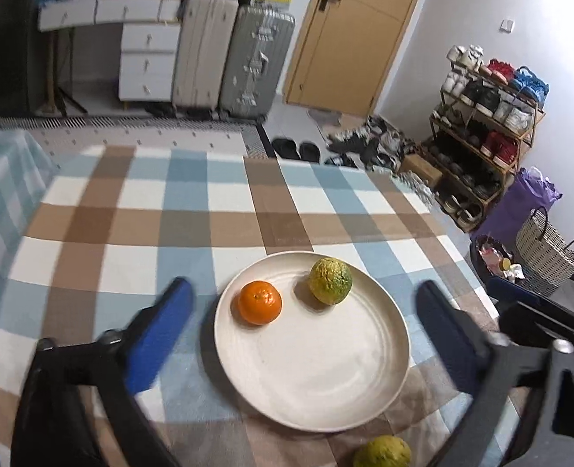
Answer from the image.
Q1. please estimate depth for the round cream plate seen at (311, 367)
A1. From the viewpoint of this photo, the round cream plate seen at (311, 367) is 0.8 feet away.

Q2. please estimate depth for the point at (292, 112)
A2. From the viewpoint of this photo, the point at (292, 112) is 6.5 feet away.

Q3. please estimate depth for the point at (490, 17)
A3. From the viewpoint of this photo, the point at (490, 17) is 3.3 feet away.

Q4. please estimate depth for the point at (351, 286)
A4. From the viewpoint of this photo, the point at (351, 286) is 0.9 feet away.

Q5. please estimate depth for the point at (479, 58)
A5. From the viewpoint of this photo, the point at (479, 58) is 3.4 feet away.

Q6. please estimate depth for the point at (121, 107)
A6. From the viewpoint of this photo, the point at (121, 107) is 4.5 feet away.

Q7. Which one is farther, camera-wise: the point at (414, 185) or the point at (366, 126)?
A7. Of the point at (414, 185) and the point at (366, 126), the more remote from the camera is the point at (366, 126).

Q8. how far is it the point at (121, 107) to the round cream plate seen at (311, 367)
A8. The distance separating the point at (121, 107) and the round cream plate seen at (311, 367) is roughly 5.9 feet.

